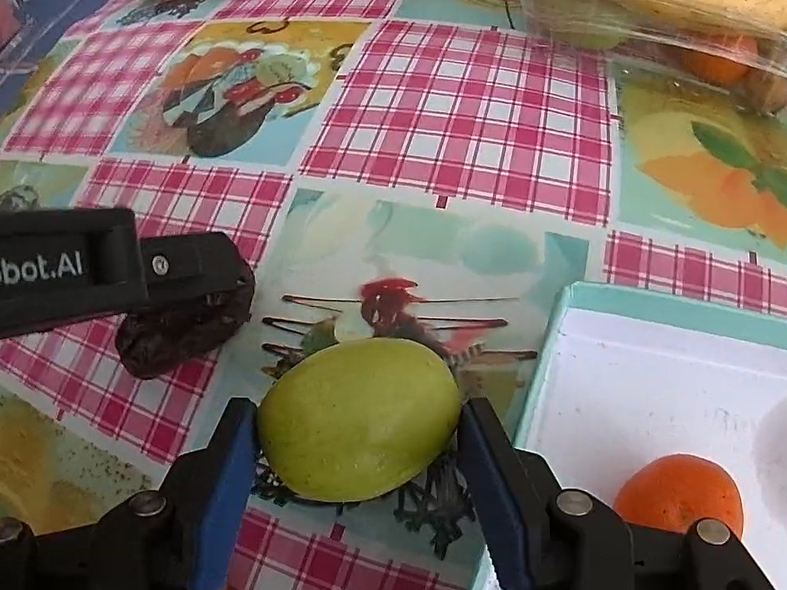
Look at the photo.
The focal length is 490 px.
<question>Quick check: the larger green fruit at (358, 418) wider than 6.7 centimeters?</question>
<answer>nope</answer>
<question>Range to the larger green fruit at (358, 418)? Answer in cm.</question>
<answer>10.4</answer>
